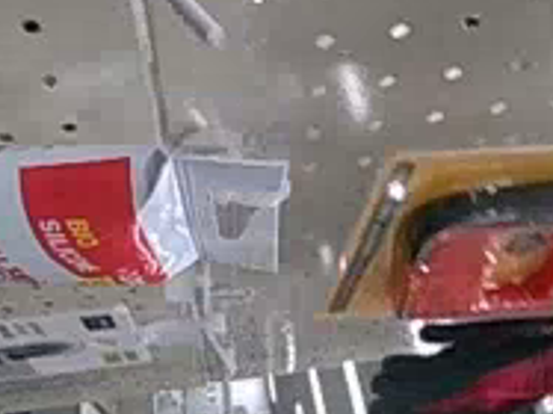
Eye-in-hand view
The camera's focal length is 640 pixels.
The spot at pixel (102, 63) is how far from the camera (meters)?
0.247m.

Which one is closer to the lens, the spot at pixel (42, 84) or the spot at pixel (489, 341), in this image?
The spot at pixel (42, 84).

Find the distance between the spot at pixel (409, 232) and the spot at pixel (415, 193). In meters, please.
0.021m.

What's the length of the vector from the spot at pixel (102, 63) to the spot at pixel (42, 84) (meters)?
0.026m.

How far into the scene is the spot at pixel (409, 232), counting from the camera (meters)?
0.237m.

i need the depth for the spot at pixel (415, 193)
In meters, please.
0.221m.

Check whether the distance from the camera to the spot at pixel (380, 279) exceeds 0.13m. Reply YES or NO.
YES.

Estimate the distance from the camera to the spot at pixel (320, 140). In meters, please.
0.318m.

